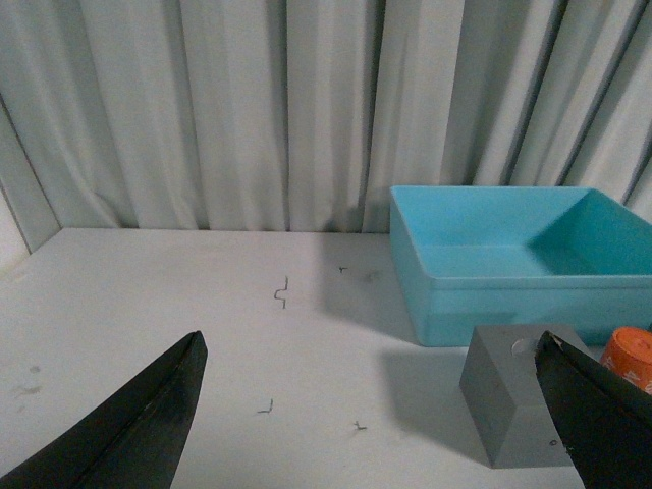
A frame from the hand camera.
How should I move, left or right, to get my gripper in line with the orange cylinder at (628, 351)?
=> Right
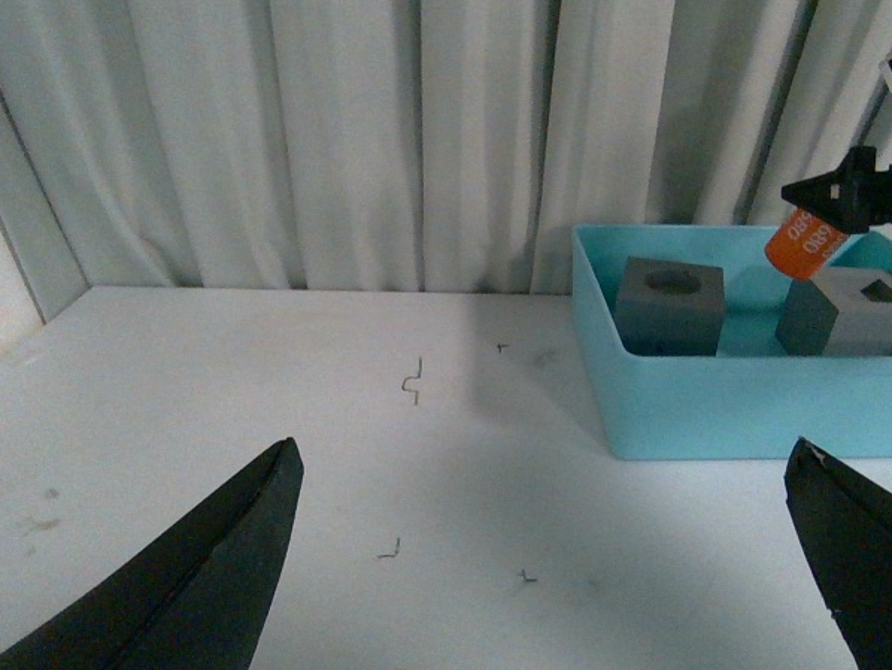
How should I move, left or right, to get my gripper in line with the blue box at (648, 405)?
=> Right
